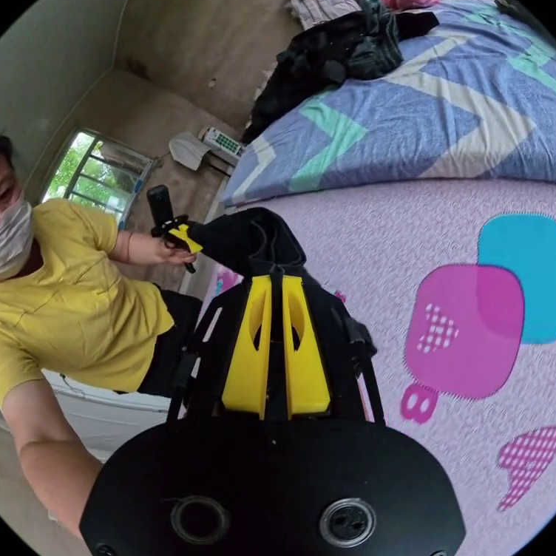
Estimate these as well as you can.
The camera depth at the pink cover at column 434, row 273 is 0.22 m.
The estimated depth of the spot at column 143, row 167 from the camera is 2.35 m.
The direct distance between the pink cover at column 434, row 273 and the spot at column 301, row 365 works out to 0.24 m.
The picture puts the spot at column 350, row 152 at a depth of 0.31 m.
